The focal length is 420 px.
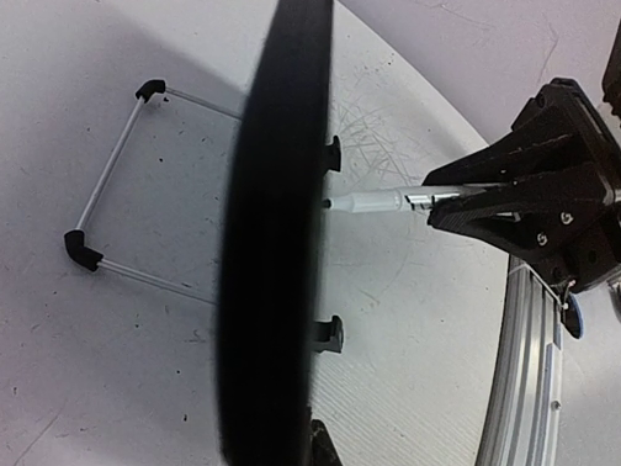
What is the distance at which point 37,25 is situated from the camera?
264 millimetres

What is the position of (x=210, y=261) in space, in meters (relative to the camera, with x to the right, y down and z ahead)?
(-0.062, 0.018, 0.254)

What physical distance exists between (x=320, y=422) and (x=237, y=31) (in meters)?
0.382

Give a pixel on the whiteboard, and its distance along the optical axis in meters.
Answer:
(171, 211), 0.257 meters

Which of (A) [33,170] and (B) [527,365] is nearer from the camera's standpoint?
(A) [33,170]

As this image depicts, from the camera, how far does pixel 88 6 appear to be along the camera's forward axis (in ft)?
1.003

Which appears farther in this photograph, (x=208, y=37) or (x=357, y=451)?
(x=208, y=37)

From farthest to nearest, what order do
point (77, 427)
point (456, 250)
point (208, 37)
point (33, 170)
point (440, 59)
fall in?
point (440, 59) → point (456, 250) → point (208, 37) → point (33, 170) → point (77, 427)

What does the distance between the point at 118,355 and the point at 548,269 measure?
22.5 cm

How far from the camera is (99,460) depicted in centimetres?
16.1

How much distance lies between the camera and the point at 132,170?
9.98 inches

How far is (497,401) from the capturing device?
0.337m

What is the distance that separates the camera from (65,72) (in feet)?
0.853

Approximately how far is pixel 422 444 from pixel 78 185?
0.289m

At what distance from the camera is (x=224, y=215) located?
0.894ft

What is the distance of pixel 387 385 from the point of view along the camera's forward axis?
281 mm

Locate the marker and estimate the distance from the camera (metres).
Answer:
(381, 200), 0.158 metres

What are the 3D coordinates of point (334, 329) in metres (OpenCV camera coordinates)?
(0.014, 0.057, 0.245)

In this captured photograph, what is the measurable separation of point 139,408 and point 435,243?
314mm
